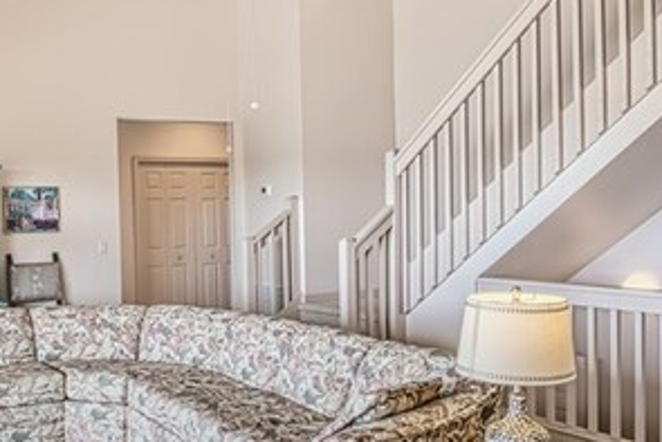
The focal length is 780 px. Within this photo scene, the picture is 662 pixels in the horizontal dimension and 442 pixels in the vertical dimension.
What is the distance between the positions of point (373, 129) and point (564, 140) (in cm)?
307

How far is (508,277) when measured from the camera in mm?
5073

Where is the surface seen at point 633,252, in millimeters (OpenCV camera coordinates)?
(1911, 208, 5451)

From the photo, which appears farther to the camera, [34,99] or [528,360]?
[34,99]

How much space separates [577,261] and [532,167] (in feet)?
3.77

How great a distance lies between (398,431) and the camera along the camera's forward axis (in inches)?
107

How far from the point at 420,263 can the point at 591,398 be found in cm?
123

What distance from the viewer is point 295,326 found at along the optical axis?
4.09 metres

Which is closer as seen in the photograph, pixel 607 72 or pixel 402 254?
pixel 607 72

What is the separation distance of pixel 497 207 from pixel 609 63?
96cm

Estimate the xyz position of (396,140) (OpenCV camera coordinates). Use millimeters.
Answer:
(559, -730, 7333)

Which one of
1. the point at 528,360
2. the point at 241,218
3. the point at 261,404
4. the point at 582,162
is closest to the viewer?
the point at 528,360

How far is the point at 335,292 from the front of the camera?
7.00m

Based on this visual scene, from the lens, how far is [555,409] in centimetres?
499

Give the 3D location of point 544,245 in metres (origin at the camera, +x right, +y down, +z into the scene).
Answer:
(1.22, 0.15, 4.89)

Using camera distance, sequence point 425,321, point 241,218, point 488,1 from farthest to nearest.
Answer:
point 241,218 → point 488,1 → point 425,321

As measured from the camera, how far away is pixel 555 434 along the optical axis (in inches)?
188

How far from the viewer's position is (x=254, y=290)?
23.8ft

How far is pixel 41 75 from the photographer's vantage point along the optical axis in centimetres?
668

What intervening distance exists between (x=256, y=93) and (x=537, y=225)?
372cm

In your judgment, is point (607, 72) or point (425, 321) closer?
point (607, 72)

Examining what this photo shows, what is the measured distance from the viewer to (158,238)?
8606 millimetres

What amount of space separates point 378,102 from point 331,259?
149cm
